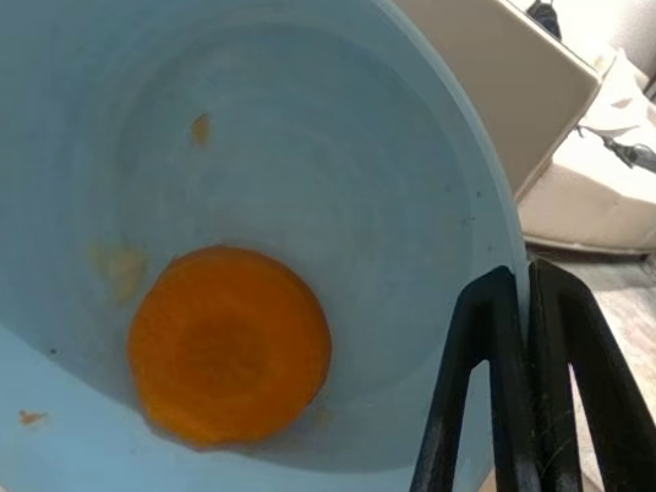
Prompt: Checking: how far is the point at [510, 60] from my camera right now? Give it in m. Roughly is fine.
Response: 2.17 m.

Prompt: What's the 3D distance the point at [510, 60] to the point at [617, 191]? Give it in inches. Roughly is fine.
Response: 30 in.

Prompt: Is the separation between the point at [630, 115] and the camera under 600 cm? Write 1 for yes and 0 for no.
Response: 1

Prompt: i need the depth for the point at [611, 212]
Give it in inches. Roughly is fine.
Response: 109 in.

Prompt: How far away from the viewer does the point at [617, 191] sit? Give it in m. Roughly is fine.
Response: 2.66 m.

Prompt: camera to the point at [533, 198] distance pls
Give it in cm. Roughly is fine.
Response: 224 cm.

